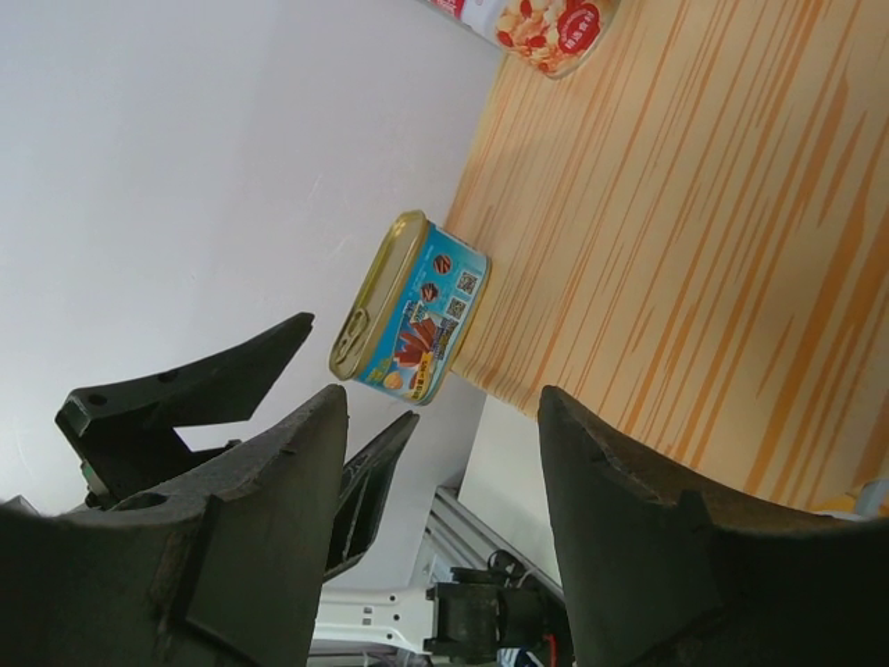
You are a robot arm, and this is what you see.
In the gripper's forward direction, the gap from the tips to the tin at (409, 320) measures 10 cm.
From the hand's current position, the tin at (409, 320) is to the left.
